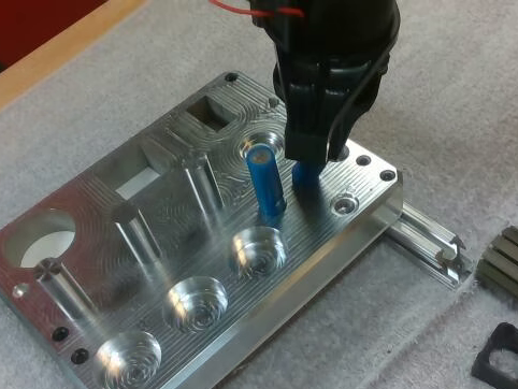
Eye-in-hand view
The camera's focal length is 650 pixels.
Input: Pretend the robot grabs the machined aluminium fixture plate seen at (173,279) and brings it to the blue cylinder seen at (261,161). Does the gripper carry it left or right in the frame?
Output: right
Input: Quick one: in the image, is the machined aluminium fixture plate seen at (173,279) down or up from the blue cylinder?
Output: down
